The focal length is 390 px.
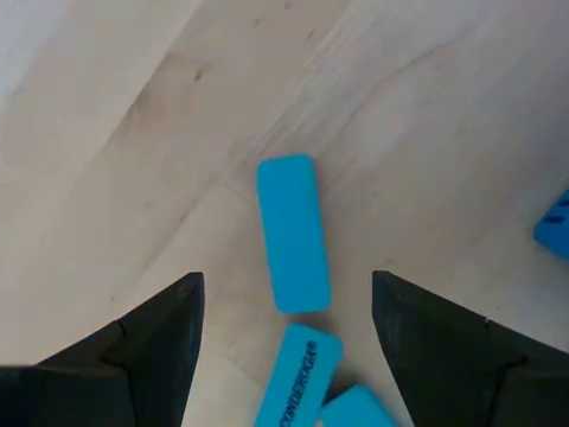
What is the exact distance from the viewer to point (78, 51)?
149 millimetres

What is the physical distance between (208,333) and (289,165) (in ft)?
0.248

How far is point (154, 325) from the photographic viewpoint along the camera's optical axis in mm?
70

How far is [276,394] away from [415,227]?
0.264 ft

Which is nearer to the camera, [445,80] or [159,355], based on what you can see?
[159,355]

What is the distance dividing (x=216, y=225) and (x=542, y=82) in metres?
0.127

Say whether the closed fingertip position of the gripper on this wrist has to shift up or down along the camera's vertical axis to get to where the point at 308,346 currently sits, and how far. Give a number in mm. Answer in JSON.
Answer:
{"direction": "down", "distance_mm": 29}

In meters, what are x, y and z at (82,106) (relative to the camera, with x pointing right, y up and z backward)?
(-0.083, 0.044, -0.150)

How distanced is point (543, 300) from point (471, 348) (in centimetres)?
10.0

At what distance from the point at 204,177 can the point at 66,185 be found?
0.195ft

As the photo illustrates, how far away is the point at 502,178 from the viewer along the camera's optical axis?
144mm

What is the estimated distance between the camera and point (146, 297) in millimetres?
154

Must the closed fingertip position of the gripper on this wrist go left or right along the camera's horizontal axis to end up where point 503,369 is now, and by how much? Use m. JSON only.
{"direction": "right", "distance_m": 0.033}

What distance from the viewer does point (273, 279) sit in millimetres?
138

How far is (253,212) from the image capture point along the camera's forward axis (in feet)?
0.490

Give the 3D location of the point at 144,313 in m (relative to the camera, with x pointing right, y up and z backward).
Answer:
(-0.029, -0.020, -0.075)

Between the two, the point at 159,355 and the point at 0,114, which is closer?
the point at 159,355

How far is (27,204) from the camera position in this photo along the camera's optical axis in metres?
0.154

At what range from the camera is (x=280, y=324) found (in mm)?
151

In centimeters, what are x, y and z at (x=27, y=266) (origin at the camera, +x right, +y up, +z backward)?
(-11.1, -2.3, -15.5)

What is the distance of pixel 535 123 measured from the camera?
0.142 meters

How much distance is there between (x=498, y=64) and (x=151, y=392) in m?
0.150

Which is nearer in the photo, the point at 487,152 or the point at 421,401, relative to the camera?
the point at 421,401

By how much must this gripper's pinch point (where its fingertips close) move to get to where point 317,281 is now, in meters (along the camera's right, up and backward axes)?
(0.011, -0.004, -0.028)

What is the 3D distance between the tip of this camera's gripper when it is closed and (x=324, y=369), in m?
0.051
